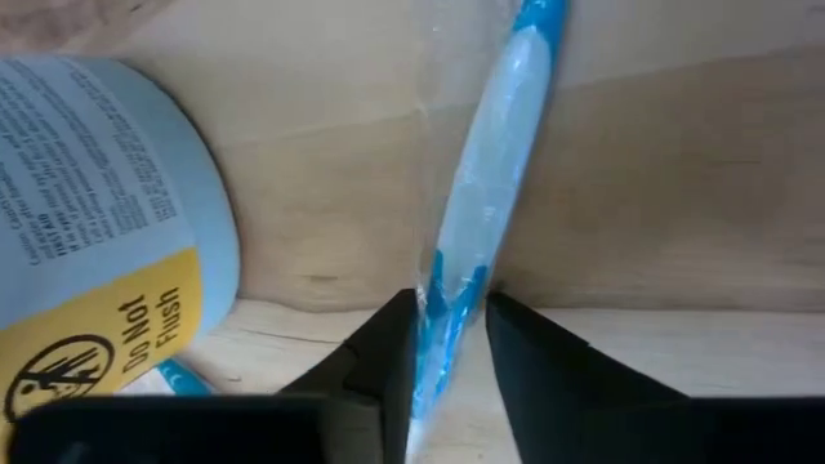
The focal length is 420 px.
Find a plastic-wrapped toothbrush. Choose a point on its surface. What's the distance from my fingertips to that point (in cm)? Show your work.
Where the fingertips would meet: at (454, 308), depth ≈ 11.0 cm
Plastic-wrapped toothbrush: at (508, 114), depth ≈ 7.9 cm
Forward = object depth - fingertip depth = 7.9 - 11.0 = -3.1 cm
Right of the fingertips ≈ 0.7 cm
Down from the fingertips ≈ -4.2 cm
Total distance = √(forward² + right² + down²) = √((-3.1)² + 0.7² + (-4.2)²) = 5.3 cm
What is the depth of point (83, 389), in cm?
10.6
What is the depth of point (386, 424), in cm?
6.2
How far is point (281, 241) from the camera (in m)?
0.123
